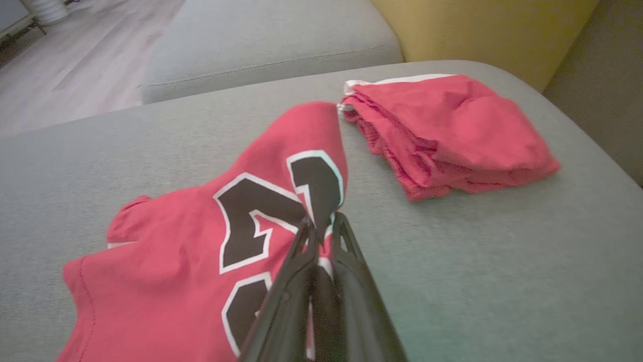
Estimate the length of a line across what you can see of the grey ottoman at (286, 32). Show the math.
Physical span ≈ 49.1 cm
Endpoints: (152, 54), (381, 17)
Span in the image = √((381 - 152)² + (54 - 17)²) = 232 px
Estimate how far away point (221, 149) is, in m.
0.25
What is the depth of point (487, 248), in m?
0.18
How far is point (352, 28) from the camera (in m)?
0.49
